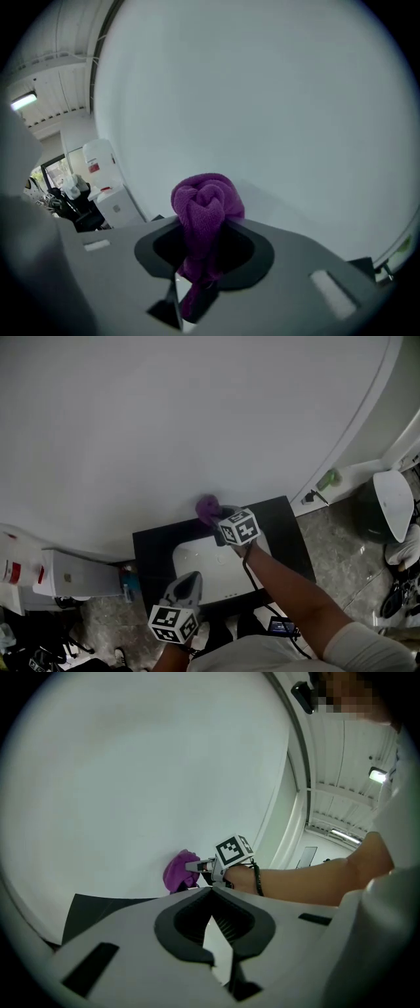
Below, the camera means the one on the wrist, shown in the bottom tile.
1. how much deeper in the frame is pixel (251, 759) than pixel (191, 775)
4.6 inches.
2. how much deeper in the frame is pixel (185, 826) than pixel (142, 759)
6.1 inches.
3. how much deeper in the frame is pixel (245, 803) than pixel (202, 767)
7.5 inches.
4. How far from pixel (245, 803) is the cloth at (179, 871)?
17.9 inches.
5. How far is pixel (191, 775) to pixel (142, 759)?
6.4 inches.
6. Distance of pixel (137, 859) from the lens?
11.4 inches.
